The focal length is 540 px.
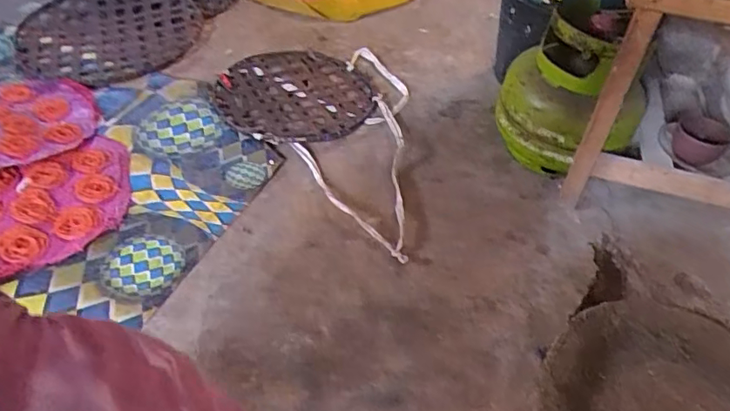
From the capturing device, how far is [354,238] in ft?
3.120

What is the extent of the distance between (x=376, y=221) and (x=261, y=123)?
37.8 cm

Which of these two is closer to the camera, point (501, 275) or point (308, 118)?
point (501, 275)

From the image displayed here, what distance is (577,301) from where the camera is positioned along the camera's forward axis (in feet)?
2.961

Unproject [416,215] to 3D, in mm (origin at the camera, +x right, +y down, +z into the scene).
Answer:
(99, 19, 1043)

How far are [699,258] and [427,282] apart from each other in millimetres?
518

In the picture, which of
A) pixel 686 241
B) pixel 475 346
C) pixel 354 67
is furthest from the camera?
pixel 354 67

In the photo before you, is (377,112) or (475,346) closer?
(475,346)

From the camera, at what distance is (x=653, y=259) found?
0.990 meters

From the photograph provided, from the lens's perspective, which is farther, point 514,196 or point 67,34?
point 67,34

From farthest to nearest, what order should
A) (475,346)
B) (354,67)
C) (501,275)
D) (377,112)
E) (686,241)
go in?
1. (354,67)
2. (377,112)
3. (686,241)
4. (501,275)
5. (475,346)

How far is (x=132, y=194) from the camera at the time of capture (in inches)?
39.90

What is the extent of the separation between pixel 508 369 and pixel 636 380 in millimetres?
202

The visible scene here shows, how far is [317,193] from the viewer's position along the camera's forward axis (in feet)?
3.377

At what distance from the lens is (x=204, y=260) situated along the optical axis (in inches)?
35.12

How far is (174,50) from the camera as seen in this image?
1.437 meters

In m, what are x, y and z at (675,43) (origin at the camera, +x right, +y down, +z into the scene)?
(0.632, -0.329, 1.107)

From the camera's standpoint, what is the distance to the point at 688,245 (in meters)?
1.016

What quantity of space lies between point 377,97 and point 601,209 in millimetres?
547

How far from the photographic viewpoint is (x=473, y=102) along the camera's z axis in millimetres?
1294

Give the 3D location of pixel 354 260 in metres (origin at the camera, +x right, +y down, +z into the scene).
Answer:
(-0.018, 0.093, 0.918)

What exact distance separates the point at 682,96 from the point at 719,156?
0.415 metres

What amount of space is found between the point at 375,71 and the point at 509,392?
897 millimetres
